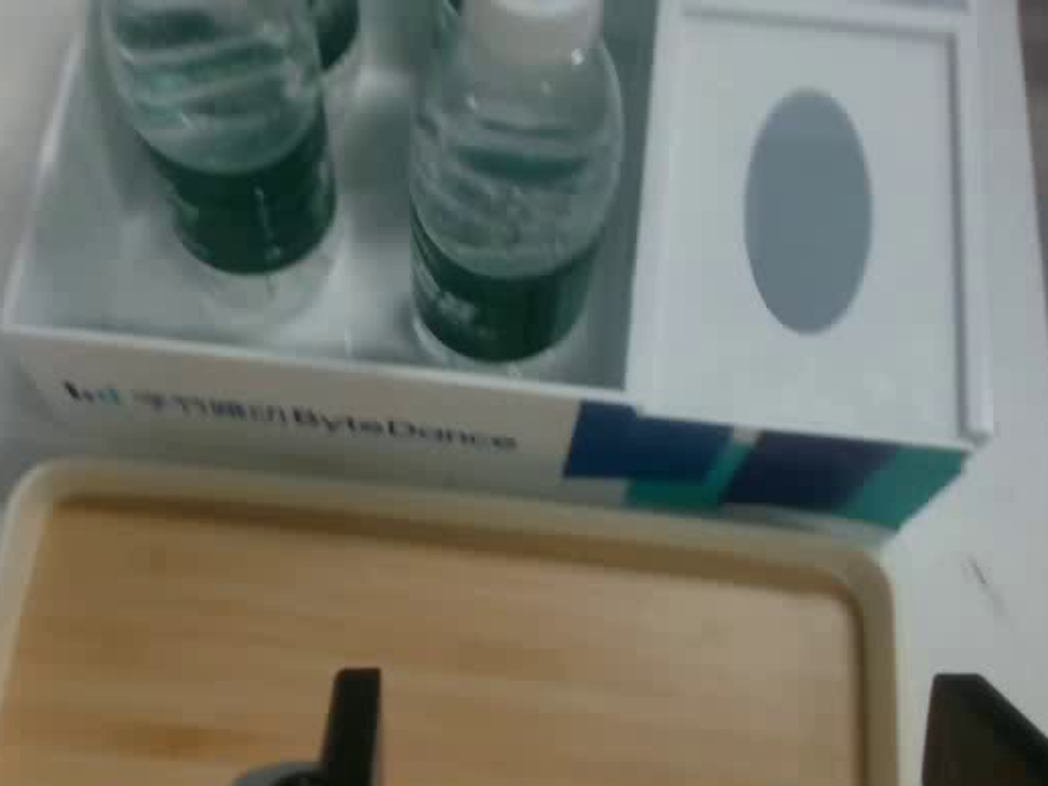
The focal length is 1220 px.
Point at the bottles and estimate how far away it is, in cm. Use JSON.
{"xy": [515, 181], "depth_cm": 32.7}
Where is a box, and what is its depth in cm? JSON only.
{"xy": [303, 414], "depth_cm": 40.4}
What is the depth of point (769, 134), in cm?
40.4
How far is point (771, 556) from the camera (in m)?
0.43
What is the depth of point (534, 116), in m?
0.31
